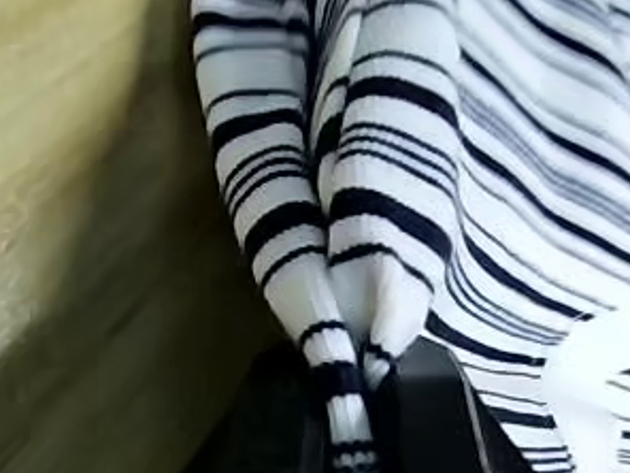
Find the depth of the spot at pixel (445,376). Answer in cm. No need to be exact. Tell me briefly.
Estimated at 7 cm.
From the camera, how far is the spot at pixel (501,352) (cm)? No need to be exact. Answer in a sentence.
It's about 13 cm away.
Identify the one closer to the camera: the spot at pixel (256,384) or the spot at pixel (184,56). Tell me briefly.
The spot at pixel (256,384), by the look of it.
